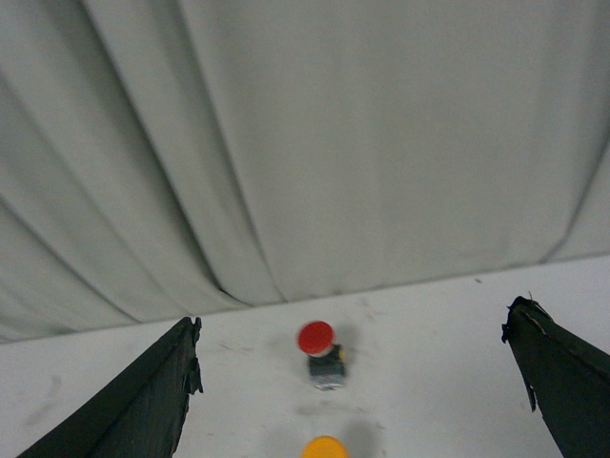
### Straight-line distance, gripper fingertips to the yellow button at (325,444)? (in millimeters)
The yellow button at (325,444) is 236 millimeters away.

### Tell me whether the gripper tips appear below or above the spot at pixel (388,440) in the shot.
In the shot, the gripper tips are above the spot at pixel (388,440).

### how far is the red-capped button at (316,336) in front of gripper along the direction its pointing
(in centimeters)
19.5 centimeters.

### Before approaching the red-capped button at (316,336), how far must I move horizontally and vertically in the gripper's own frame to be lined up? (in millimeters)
Go 2 millimeters right and 202 millimeters down.

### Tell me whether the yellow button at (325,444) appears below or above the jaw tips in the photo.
In the photo, the yellow button at (325,444) is below the jaw tips.

